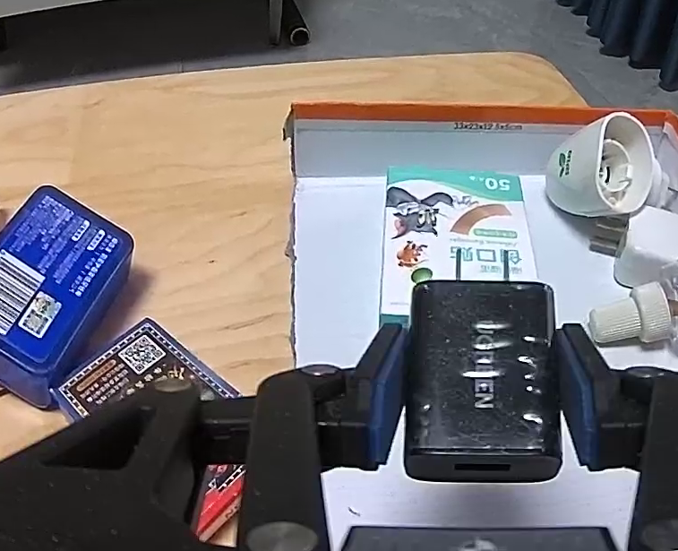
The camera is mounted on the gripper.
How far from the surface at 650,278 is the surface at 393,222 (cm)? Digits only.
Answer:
13.1
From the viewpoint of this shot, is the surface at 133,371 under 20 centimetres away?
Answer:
no
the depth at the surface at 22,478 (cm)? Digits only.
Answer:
7.4
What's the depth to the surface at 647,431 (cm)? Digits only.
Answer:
8.2
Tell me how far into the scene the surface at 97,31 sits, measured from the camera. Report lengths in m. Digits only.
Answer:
1.327
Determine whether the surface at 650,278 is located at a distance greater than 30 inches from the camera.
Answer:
no
